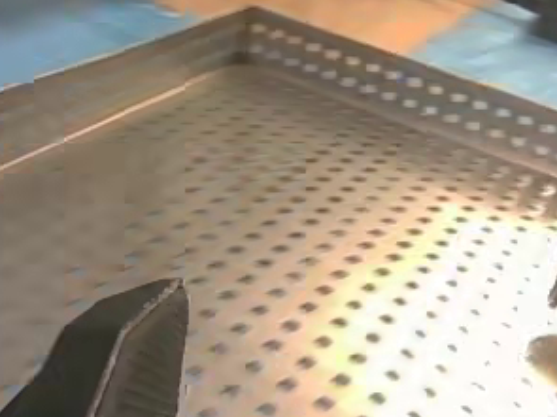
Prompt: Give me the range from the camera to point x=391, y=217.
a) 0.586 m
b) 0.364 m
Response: b)

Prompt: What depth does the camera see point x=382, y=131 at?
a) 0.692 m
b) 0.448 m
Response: b)

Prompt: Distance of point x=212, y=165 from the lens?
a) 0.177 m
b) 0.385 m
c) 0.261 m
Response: b)

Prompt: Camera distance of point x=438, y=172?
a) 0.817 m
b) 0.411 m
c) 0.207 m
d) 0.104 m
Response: b)

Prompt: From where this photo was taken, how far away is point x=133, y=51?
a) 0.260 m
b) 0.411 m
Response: b)

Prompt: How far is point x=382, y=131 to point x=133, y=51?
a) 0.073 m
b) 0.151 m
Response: b)

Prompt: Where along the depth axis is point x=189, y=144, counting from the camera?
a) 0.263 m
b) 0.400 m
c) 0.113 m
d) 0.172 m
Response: b)

